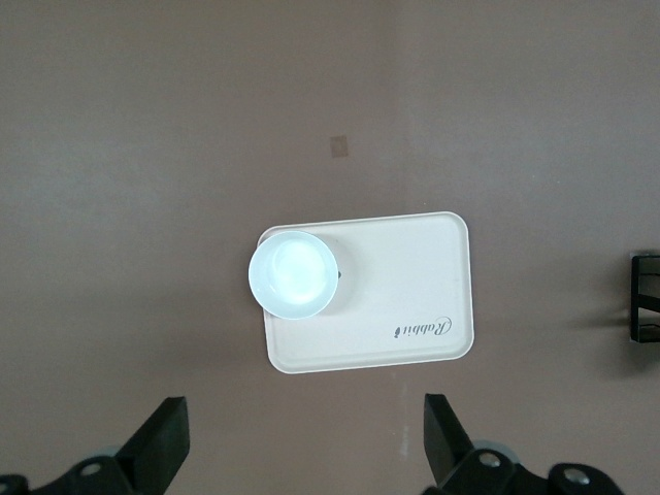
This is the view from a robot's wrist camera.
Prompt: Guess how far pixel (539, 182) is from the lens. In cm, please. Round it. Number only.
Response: 58

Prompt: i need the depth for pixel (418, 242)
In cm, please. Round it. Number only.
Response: 58

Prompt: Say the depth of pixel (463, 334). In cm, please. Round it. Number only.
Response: 59

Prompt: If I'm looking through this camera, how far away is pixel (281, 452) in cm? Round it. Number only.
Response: 61

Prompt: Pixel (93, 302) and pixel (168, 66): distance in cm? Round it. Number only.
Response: 36

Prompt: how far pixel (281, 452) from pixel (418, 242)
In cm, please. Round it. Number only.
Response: 38

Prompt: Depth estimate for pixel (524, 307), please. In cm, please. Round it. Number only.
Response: 59

